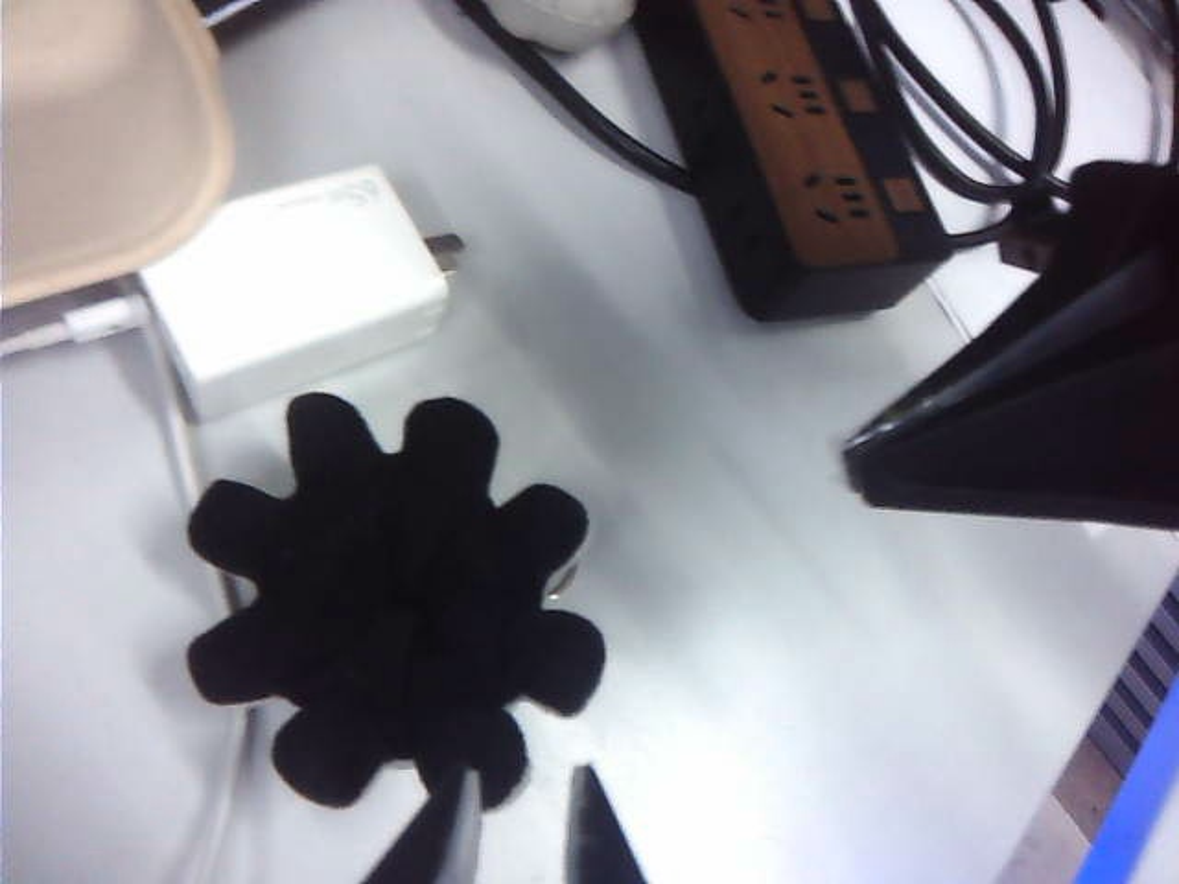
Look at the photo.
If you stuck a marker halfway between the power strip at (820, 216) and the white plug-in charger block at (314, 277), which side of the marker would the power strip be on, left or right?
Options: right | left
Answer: right
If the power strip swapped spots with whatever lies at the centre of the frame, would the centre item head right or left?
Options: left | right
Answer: right
